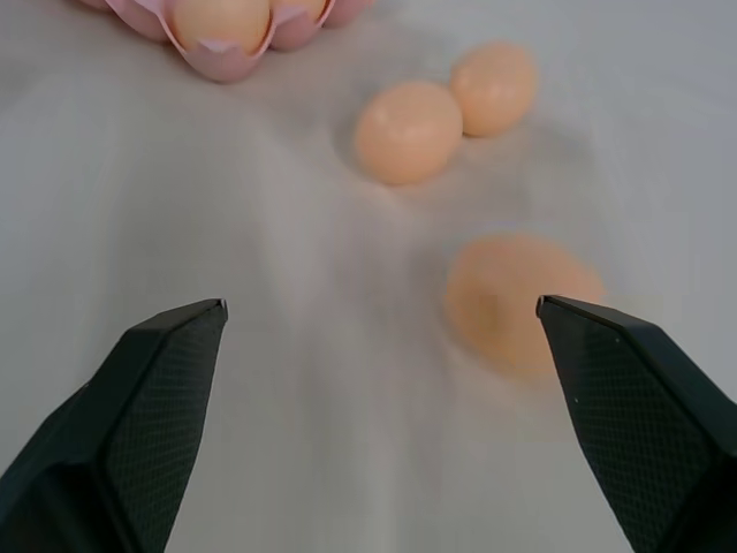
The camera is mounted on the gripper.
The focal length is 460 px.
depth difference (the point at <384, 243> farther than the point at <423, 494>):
51 mm
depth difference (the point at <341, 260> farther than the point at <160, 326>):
91 mm
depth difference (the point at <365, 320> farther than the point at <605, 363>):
77 mm
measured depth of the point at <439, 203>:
189 mm
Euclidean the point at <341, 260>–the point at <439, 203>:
51 mm
